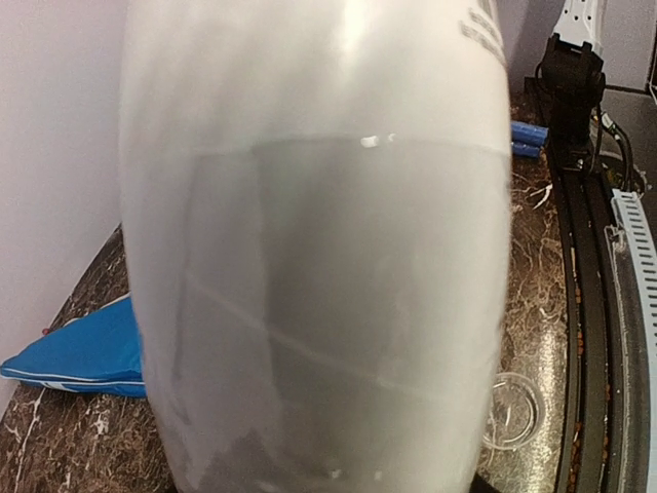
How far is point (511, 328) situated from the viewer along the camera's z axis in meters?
0.29

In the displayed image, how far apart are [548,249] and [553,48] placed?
26.6cm

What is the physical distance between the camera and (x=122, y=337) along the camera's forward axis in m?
0.36

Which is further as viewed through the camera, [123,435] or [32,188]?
[32,188]

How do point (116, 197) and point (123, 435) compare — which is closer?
point (123, 435)

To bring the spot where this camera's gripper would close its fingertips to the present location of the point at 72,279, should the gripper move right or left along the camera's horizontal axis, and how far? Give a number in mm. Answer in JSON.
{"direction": "left", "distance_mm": 460}

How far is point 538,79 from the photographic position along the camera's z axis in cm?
54.3

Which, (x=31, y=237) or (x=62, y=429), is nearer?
(x=62, y=429)

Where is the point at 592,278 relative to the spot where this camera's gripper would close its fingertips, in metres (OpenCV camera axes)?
(0.280, -0.022, 0.196)

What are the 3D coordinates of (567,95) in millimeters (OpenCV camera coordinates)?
(324, -200, 352)

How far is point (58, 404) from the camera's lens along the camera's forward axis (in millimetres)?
361

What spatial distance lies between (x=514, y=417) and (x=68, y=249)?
0.70 m

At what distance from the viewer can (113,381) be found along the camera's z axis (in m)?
0.33

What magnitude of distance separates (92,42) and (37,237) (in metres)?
0.38

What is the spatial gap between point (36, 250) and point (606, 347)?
79.5cm

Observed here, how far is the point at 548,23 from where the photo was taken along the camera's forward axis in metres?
0.49

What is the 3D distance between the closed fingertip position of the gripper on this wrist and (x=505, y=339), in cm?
25.6

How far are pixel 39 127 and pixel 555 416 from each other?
0.79 m

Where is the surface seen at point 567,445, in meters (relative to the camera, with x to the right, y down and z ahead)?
(0.201, 0.160, 0.205)

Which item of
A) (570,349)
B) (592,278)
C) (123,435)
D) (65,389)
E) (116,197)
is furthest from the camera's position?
(116,197)

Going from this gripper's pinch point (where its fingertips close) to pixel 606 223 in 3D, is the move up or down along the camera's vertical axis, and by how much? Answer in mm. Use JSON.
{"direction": "up", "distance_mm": 83}

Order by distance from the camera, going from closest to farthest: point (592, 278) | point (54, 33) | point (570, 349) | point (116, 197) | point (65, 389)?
1. point (570, 349)
2. point (592, 278)
3. point (65, 389)
4. point (54, 33)
5. point (116, 197)

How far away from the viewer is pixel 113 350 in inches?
13.66

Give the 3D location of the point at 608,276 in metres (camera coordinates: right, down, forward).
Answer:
(0.301, 0.030, 0.281)

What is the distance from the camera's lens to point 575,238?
0.32m

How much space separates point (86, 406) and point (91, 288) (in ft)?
0.71

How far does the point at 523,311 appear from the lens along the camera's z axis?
11.62 inches
